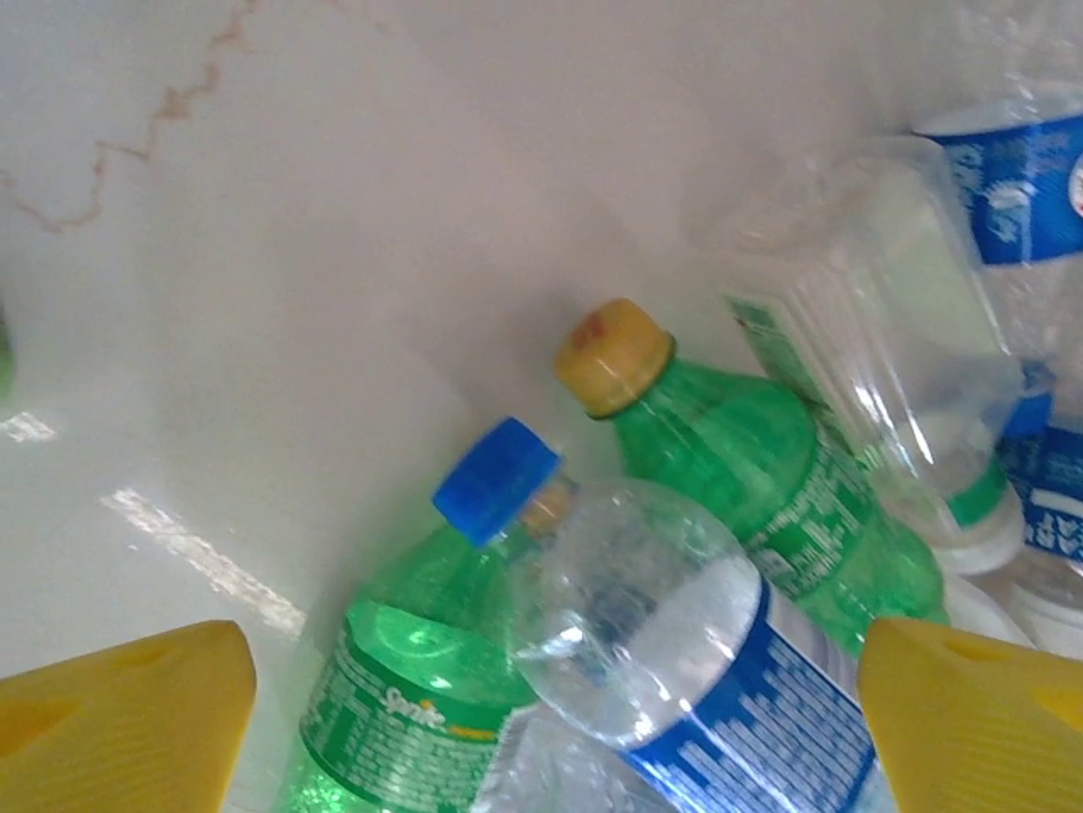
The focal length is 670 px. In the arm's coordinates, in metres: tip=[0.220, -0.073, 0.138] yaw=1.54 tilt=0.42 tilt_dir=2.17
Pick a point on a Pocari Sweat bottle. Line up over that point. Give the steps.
Pocari Sweat bottle: at (652, 634)
Spot straight below the gripper: (454, 501)
Gap right in the image ≈ 0.037 m
Gap up in the image ≈ -0.026 m
Image right, in the arm's axes = (cos(yaw), sin(yaw)) = (cos(1.54), sin(1.54)) = (0.031, 1.000)
Image up, in the arm's axes = (-sin(yaw), cos(yaw)) = (-1.000, 0.031)
Move = gap right * image right + gap up * image up = 0.037 * (0.031, 1.000) + (-0.026) * (-1.000, 0.031) = (0.027, 0.036) m
Target = tip + move = (0.220, -0.073) + (0.027, 0.036) = (0.247, -0.037) m
Distance to move = sqrt(0.027^2 + 0.036^2) = 0.045 m
Lined up to begin with (within 0.02 m)? 0.045 >= 0.02, so no
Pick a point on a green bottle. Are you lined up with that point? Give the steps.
Green bottle: at (418, 690)
Spot straight below the gripper: (454, 501)
Gap right in the image ≈ -0.011 m
Gap up in the image ≈ -0.048 m
Image right, in the arm's axes = (cos(yaw), sin(yaw)) = (cos(1.54), sin(1.54)) = (0.031, 1.000)
Image up, in the arm's axes = (-sin(yaw), cos(yaw)) = (-1.000, 0.031)
Move = gap right * image right + gap up * image up = -0.011 * (0.031, 1.000) + (-0.048) * (-1.000, 0.031) = (0.048, -0.012) m
Target = tip + move = (0.220, -0.073) + (0.048, -0.012) = (0.268, -0.085) m
Distance to move = sqrt(0.048^2 + (-0.012)^2) = 0.049 m
Lined up (within 0.02 m)? 0.049 >= 0.02, so no
